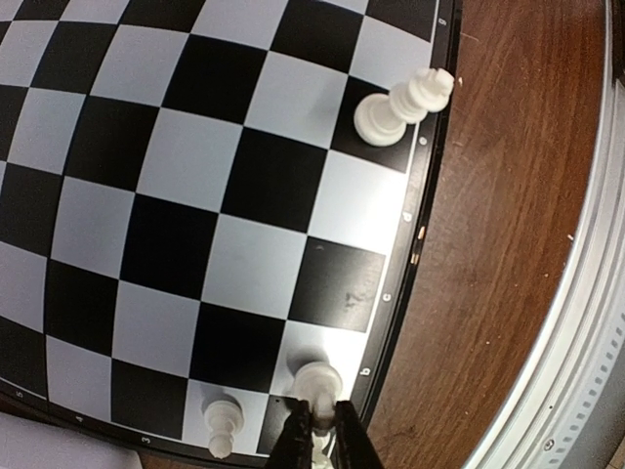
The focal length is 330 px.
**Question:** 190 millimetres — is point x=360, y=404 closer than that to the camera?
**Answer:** yes

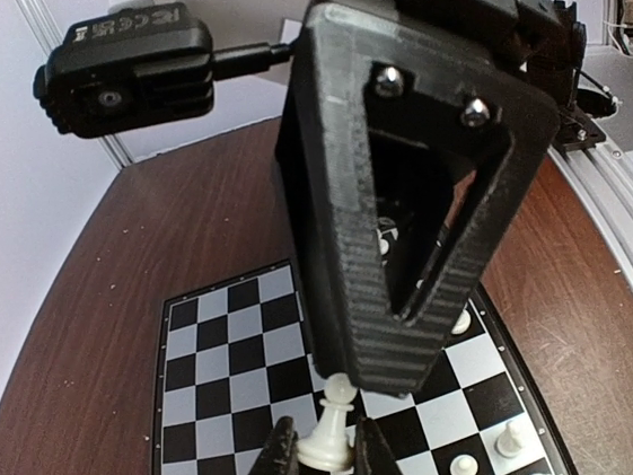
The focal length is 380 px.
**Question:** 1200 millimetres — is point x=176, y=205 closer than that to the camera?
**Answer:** yes

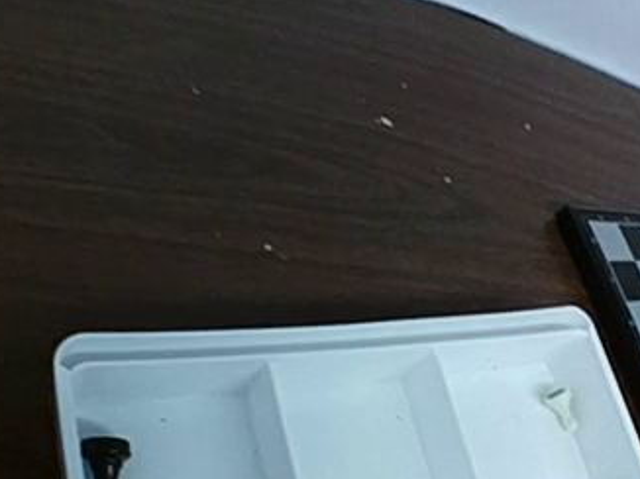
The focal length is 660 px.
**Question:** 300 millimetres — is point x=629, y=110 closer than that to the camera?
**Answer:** no

